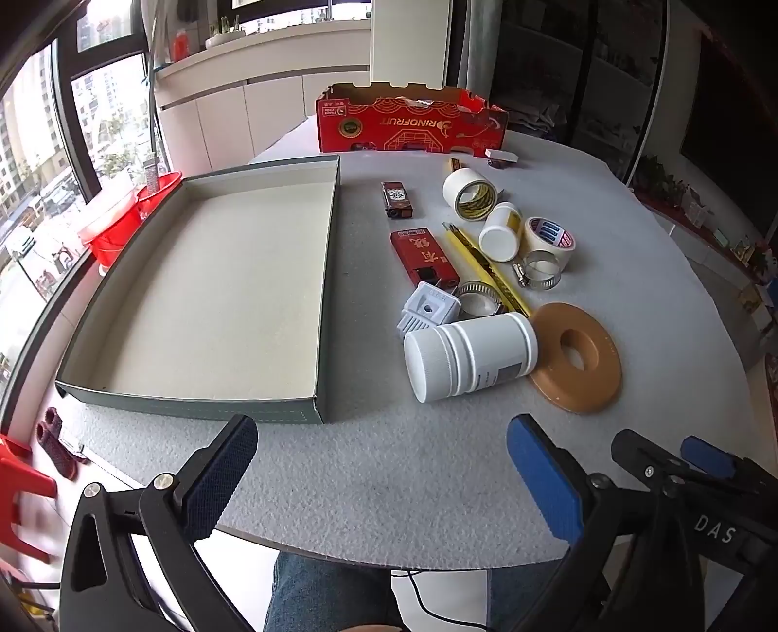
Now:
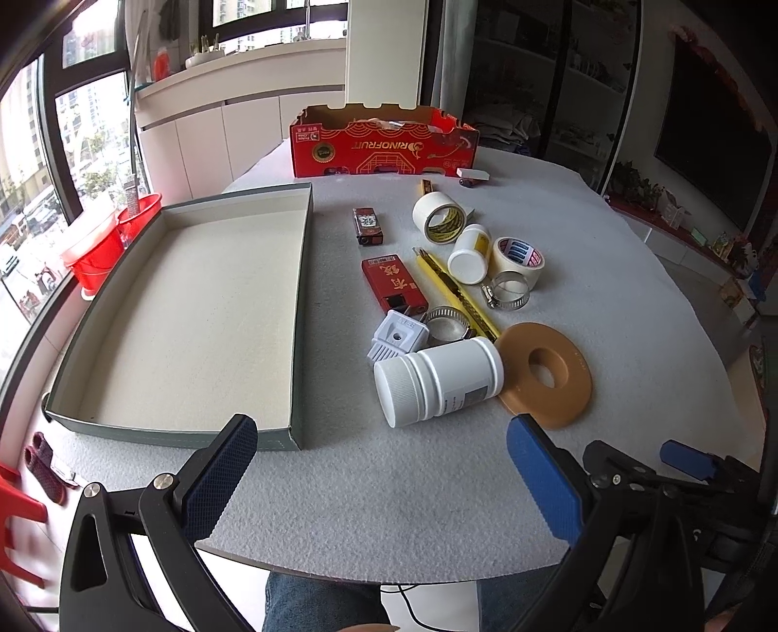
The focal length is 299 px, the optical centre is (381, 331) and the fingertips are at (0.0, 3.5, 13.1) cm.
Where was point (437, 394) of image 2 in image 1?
[471, 367]
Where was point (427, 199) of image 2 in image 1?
[457, 174]
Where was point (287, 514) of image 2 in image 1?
[305, 491]
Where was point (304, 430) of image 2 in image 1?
[328, 402]
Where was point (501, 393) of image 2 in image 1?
[533, 371]
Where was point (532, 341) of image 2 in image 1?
[563, 321]
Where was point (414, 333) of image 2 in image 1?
[446, 305]
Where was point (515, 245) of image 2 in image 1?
[545, 226]
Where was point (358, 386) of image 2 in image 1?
[386, 357]
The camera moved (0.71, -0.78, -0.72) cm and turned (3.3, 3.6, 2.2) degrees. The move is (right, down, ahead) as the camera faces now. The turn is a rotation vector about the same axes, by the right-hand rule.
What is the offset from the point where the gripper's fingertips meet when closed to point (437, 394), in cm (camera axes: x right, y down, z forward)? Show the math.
Match in image 1: (471, 367)
Lens distortion: too large to triangulate
Depth ≈ 15.0 cm
Right of the camera = (x − centre x) × depth ÷ focal length = (437 − 381) × 15.0 ÷ 299 = 2.8 cm
Down from the camera = (y − centre y) × depth ÷ focal length = (394 − 331) × 15.0 ÷ 299 = 3.2 cm
From the fingertips = (right, down, depth) − fingertips = (2.8, 3.2, 15.0) − (0.0, 3.5, 13.1) = (2.8, -0.3, 1.9) cm
Between the fingers? no
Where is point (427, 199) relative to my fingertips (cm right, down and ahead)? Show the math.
Match in image 1: (457, 174)
Lens distortion: too large to triangulate
Depth ≈ 27.0 cm
Right of the camera ≈ 4.4 cm
Down from the camera ≈ -13.0 cm
From the fingertips = (right, down, depth) − fingertips = (4.4, -13.0, 27.0) − (0.0, 3.5, 13.1) = (4.4, -16.5, 13.9) cm
Between the fingers? no
